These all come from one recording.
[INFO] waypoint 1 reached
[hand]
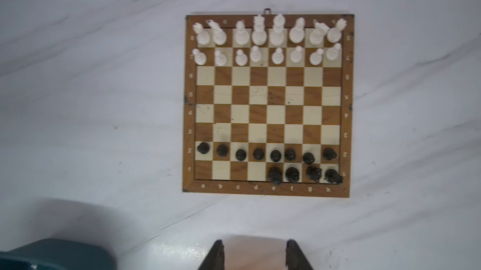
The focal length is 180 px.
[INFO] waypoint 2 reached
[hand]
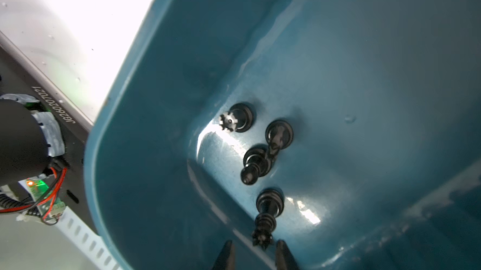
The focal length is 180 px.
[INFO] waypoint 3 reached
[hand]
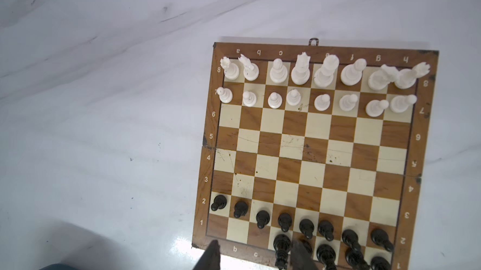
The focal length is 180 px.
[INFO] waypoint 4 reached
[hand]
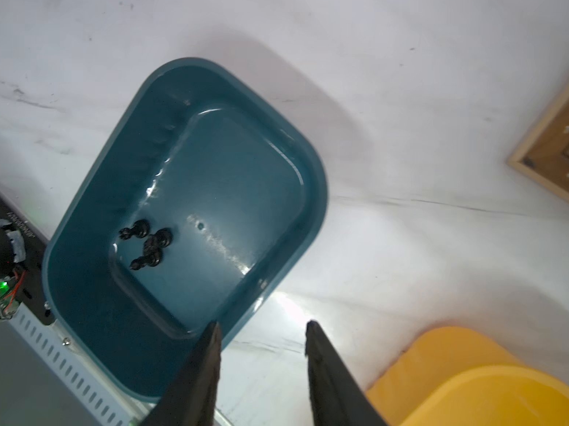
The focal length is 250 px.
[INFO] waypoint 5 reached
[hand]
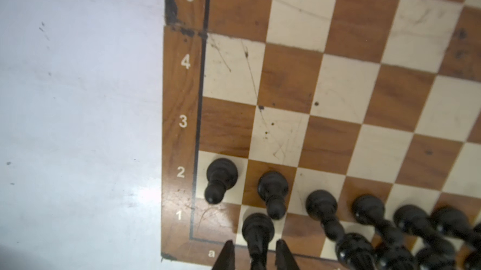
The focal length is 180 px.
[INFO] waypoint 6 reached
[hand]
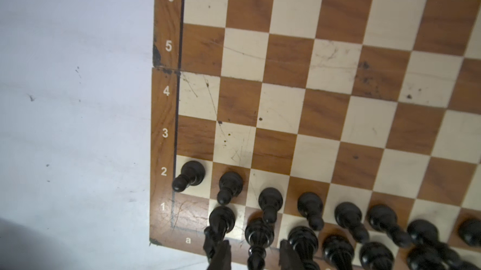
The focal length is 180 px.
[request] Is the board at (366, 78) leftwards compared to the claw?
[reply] no
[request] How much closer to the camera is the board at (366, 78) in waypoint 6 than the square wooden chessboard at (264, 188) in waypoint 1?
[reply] 15.8 centimeters
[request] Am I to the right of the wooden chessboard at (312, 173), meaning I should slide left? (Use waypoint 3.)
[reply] no
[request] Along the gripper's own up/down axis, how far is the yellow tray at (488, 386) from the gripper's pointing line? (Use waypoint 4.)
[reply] down by 13.8 centimeters
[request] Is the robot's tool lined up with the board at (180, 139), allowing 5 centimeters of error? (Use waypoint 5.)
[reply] no
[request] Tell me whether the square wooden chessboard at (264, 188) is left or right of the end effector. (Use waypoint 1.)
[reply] right
